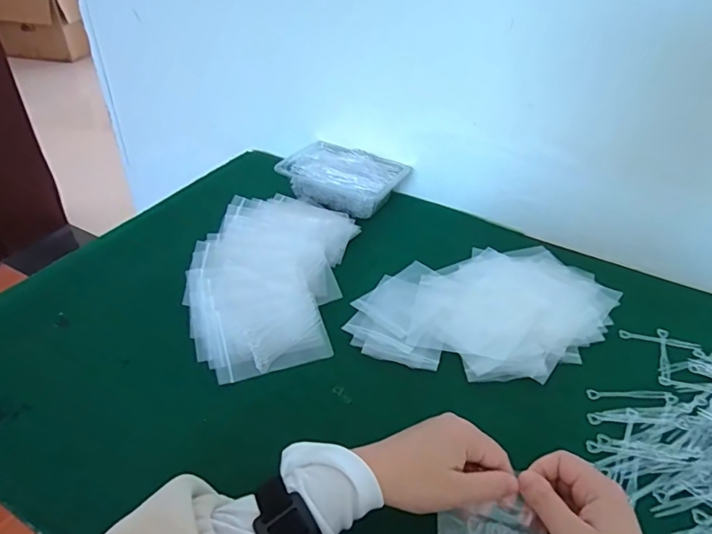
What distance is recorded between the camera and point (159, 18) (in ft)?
3.025

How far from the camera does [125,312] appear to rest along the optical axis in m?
0.680

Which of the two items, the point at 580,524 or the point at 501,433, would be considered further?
the point at 501,433

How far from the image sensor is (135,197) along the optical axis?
3.766ft

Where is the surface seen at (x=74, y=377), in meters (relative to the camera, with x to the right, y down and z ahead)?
(-0.360, 0.141, 0.630)

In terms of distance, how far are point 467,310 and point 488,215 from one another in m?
0.253

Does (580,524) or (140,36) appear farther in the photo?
(140,36)

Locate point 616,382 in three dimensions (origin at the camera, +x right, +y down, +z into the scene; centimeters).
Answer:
(27.1, 12.0, 51.0)

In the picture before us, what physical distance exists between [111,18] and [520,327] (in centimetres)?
90.1

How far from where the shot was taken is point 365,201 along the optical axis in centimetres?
69.8

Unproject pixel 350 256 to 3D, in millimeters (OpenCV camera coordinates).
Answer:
(-7, -14, 651)

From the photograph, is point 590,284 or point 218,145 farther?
point 218,145

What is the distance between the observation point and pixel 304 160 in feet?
2.493

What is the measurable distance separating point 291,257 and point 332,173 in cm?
18.5

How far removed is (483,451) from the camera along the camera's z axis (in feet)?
1.191

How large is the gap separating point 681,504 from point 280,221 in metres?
0.505

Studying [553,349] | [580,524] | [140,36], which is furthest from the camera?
[140,36]

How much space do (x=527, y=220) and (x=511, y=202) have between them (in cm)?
3.9

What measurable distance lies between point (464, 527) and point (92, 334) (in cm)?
51.4

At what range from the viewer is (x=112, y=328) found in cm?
66.4

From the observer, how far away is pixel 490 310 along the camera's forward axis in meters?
0.560

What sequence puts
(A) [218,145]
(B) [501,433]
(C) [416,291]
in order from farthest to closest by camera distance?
(A) [218,145]
(C) [416,291]
(B) [501,433]

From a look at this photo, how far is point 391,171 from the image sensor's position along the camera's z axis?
2.448 ft
